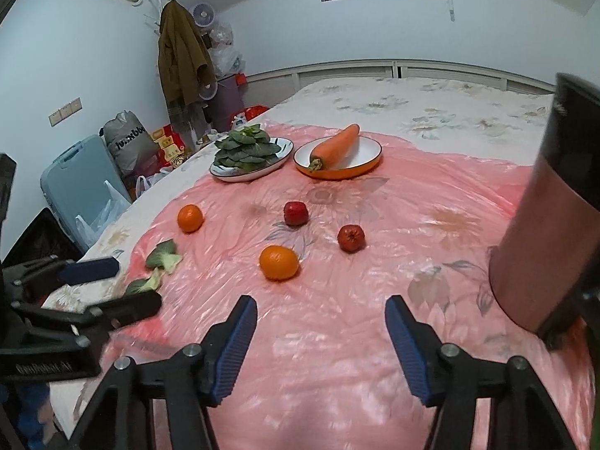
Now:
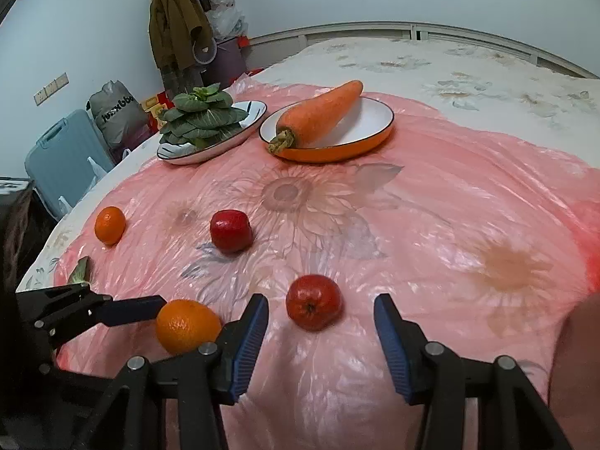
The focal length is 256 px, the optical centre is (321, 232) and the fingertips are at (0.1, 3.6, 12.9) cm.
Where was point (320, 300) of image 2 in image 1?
[356, 232]
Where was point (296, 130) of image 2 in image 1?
[324, 158]
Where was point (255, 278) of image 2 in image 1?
[315, 234]
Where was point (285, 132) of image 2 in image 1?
[317, 160]
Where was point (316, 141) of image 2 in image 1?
[335, 165]
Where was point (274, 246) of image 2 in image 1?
[322, 219]
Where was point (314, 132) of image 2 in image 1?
[335, 160]
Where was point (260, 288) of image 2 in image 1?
[319, 238]
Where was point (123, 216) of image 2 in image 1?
[201, 212]
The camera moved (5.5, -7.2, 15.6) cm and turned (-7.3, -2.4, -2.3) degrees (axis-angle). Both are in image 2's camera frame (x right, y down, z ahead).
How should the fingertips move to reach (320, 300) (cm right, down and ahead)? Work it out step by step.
Same point in image 1: (356, 232)
Lens distortion: small
Without the rotation = (356, 232) rotated by (7.3, 2.4, 2.3) degrees = (368, 201)
Parallax in y = 201 - 300 = -99 px
Pixels from centre = 201 - 232 = -31 px
Depth = (focal length * move down - pixels from centre * move ahead) / parallax = (256 * (-7.2) - (-31) * 15.6) / (-99) = (-1843.2 - (-483.6)) / (-99) = -1359.6 / (-99) = 13.7 cm
Right of the camera = (x - centre x) * depth / focal length = (320 - 321) * 13.7 / 256 = -0.1 cm
Down from the camera = (y - centre y) * depth / focal length = (300 - 232) * 13.7 / 256 = 3.6 cm
From the fingertips = (right, down, depth) - fingertips = (-0.1, 3.6, 13.7) - (0.1, 3.6, 12.9) = (-0.2, 0.0, 0.8) cm
Would closing now pinch that exact spot? maybe
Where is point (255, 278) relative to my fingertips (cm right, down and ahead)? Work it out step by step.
Same point in image 1: (315, 234)
Lens distortion: small
Without the rotation = (315, 234) rotated by (7.3, 2.4, 2.3) degrees = (326, 201)
Parallax in y = 201 - 278 = -77 px
Pixels from centre = 201 - 232 = -31 px
Depth = (focal length * move down - pixels from centre * move ahead) / parallax = (256 * (-7.2) - (-31) * 15.6) / (-77) = (-1843.2 - (-483.6)) / (-77) = -1359.6 / (-77) = 17.7 cm
Right of the camera ≈ -4.7 cm
Down from the camera ≈ 3.3 cm
From the fingertips = (right, down, depth) - fingertips = (-4.7, 3.3, 17.7) - (0.1, 3.6, 12.9) = (-4.8, -0.3, 4.8) cm
Would closing now pinch that exact spot? no
